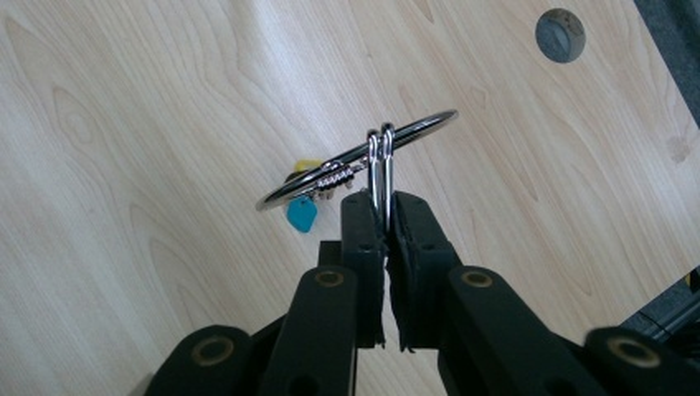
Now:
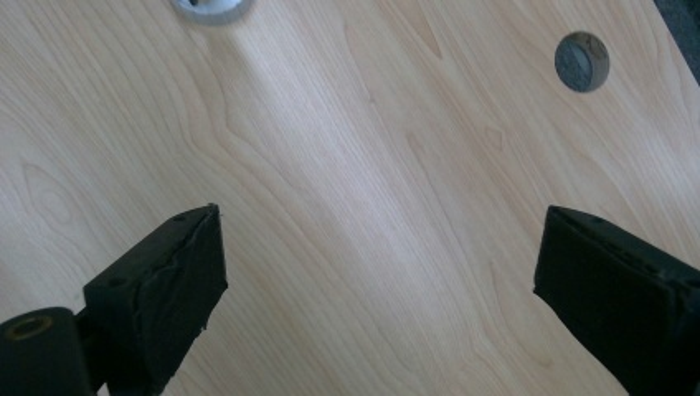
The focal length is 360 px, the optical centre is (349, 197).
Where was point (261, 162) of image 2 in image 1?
[266, 102]
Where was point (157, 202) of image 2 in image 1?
[171, 130]
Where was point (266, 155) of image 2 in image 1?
[271, 96]
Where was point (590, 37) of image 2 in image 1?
[568, 14]
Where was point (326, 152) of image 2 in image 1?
[325, 97]
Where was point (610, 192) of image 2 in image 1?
[583, 154]
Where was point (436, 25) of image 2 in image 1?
out of view
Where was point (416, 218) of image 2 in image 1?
[404, 163]
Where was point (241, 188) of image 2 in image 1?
[247, 124]
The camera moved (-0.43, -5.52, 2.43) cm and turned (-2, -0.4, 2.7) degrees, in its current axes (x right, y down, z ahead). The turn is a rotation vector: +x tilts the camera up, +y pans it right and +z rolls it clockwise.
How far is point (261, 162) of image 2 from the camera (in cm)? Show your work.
Same point in image 1: (266, 102)
Lens distortion: small
Without the rotation = (266, 102) rotated by (2, 0.4, -2.7) degrees = (263, 93)
Parallax in y = 93 - 162 = -69 px
Pixels from centre = 93 - 197 = -104 px
Depth = (focal length * move down - pixels from centre * move ahead) / parallax = (360 * (-5.52) - (-104) * 2.43) / (-69) = (-1987.2 - (-252.72)) / (-69) = -1734.48 / (-69) = 25.1 cm
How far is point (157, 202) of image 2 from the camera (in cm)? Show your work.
Same point in image 1: (171, 130)
Lens distortion: small
Without the rotation = (171, 130) rotated by (2, 0.4, -2.7) degrees = (170, 126)
Parallax in y = 126 - 202 = -76 px
Pixels from centre = 126 - 197 = -71 px
Depth = (focal length * move down - pixels from centre * move ahead) / parallax = (360 * (-5.52) - (-71) * 2.43) / (-76) = (-1987.2 - (-172.53)) / (-76) = -1814.67 / (-76) = 23.9 cm
